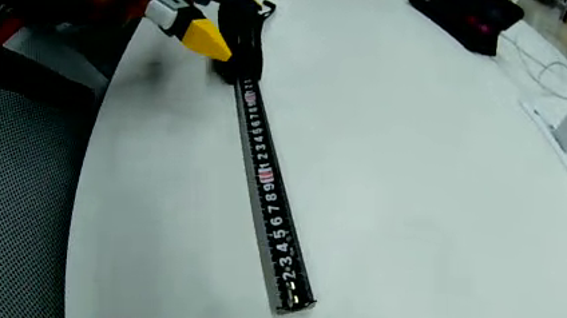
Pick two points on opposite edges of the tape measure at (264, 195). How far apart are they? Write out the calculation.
Physical span ≈ 2.4 cm
Opposite edges: (253, 199), (285, 190)
Span in pixels = √((285 − 253)² + (199 − 190)²) = 33 px
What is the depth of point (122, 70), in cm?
32.4
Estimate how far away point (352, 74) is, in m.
0.300
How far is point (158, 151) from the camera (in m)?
0.238
